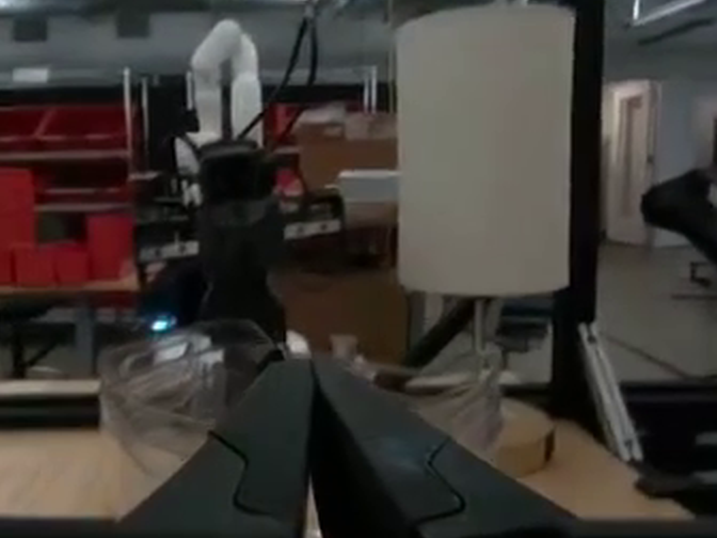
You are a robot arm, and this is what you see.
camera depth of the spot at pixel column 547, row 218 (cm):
63.2
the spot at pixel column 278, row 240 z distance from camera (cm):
56.0
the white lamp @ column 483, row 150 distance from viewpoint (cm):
61.3
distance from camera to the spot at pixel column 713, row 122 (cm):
529.0
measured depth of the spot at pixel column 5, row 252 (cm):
216.1
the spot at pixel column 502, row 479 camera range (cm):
6.9
